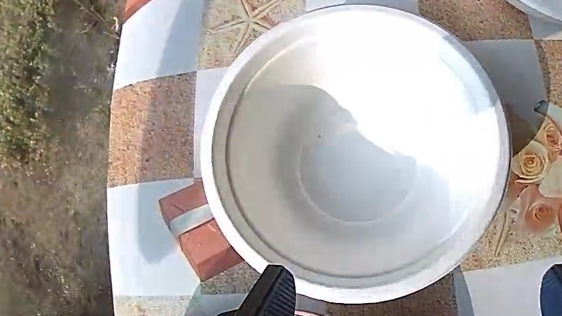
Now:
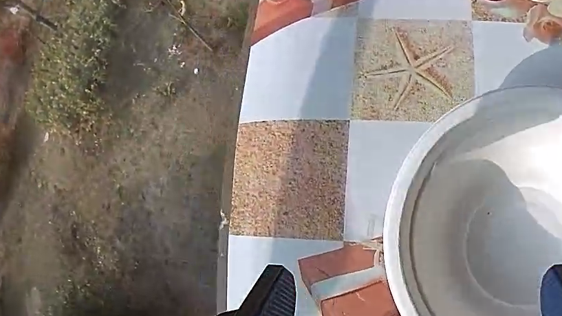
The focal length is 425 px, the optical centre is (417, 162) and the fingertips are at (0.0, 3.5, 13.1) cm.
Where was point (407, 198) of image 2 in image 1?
[217, 123]
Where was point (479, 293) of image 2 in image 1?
[315, 213]
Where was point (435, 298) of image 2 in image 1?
[260, 217]
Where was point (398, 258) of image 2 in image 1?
[212, 179]
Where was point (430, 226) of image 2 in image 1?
[252, 150]
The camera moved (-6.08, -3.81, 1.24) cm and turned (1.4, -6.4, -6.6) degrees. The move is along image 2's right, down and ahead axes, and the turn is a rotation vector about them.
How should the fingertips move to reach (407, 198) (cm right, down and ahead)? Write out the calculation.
In image 1: (217, 123)
Lens distortion: too large to triangulate
Estimated depth ≈ 16.7 cm
Right of the camera = (x - centre x) · depth / focal length = (407 - 417) · 16.7 / 425 = -0.4 cm
Down from the camera = (y - centre y) · depth / focal length = (198 - 162) · 16.7 / 425 = 1.4 cm
Offset = (right, down, depth) - fingertips = (-0.4, 1.4, 16.7) - (0.0, 3.5, 13.1) = (-0.4, -2.1, 3.6) cm
Between the fingers? no
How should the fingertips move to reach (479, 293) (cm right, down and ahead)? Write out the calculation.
In image 1: (315, 213)
Lens distortion: small
Without the rotation = (315, 213) rotated by (-1.4, 6.4, 6.6) degrees = (358, 213)
Shift in x = 358 - 479 = -121 px
Pixels from centre = 358 - 417 = -59 px
Depth = (focal length · move right - pixels from centre · move ahead) / shift = (425 · (-6.08) - (-59) · 1.24) / (-121) = (-2584 - (-73.16)) / (-121) = -2510.84 / (-121) = 20.8 cm
Right of the camera ≈ 3.2 cm
Down from the camera ≈ 6.7 cm
Offset = (right, down, depth) - fingertips = (3.2, 6.7, 20.8) - (0.0, 3.5, 13.1) = (3.2, 3.2, 7.7) cm
Between the fingers? no
